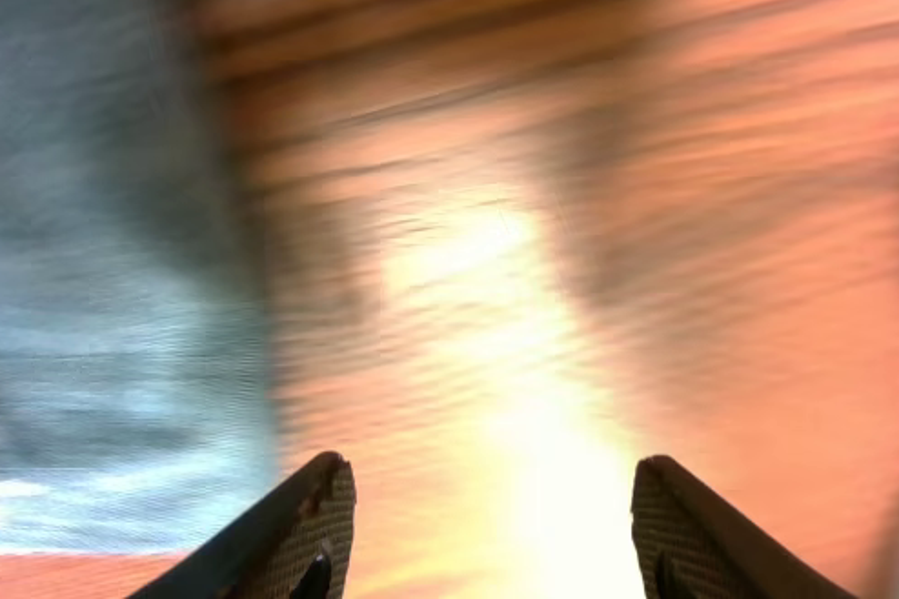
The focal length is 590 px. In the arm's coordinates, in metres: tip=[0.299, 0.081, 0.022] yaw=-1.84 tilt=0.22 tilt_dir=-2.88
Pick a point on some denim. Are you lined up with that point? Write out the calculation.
Denim: pixel (90, 304)
Where the gripper would land: (475, 359)
Gap right in the image: about -0.067 m
Gap up in the image: about 0.018 m
Image right, in the arm's axes = (cos(yaw), sin(yaw)) = (cos(-1.84), sin(-1.84)) = (-0.266, -0.964)
Image up, in the arm's axes = (-sin(yaw), cos(yaw)) = (0.964, -0.266)
Move = gap right * image right + gap up * image up = -0.067 * (-0.266, -0.964) + 0.018 * (0.964, -0.266) = (0.035, 0.060) m
New position = tip + move = (0.299, 0.081) + (0.035, 0.060) = (0.334, 0.141) m
Length of the move = sqrt(0.035^2 + 0.060^2) = 0.069 m
Lined up (within 0.02 m)? 0.069 >= 0.02, so no
